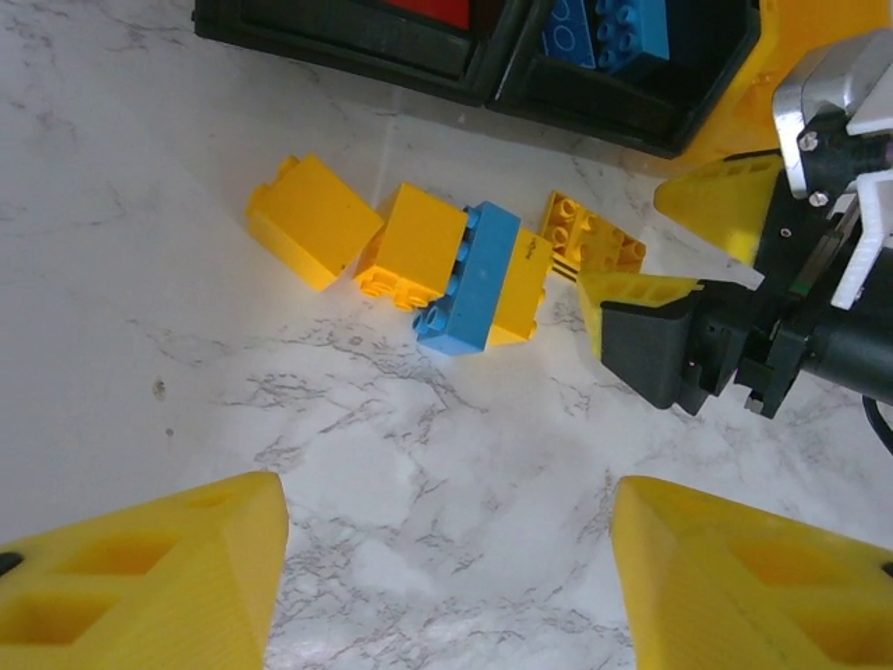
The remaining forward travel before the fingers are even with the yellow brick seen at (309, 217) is 12.8 centimetres.
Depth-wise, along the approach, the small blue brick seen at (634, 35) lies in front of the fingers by 26.0 centimetres.
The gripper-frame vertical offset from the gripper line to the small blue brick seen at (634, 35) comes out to 6.8 centimetres up.
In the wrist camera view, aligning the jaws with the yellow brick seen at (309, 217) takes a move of 5.4 centimetres to the left and 1.0 centimetres up.
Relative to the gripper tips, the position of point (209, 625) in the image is lower.
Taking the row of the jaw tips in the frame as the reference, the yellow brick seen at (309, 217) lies above it.
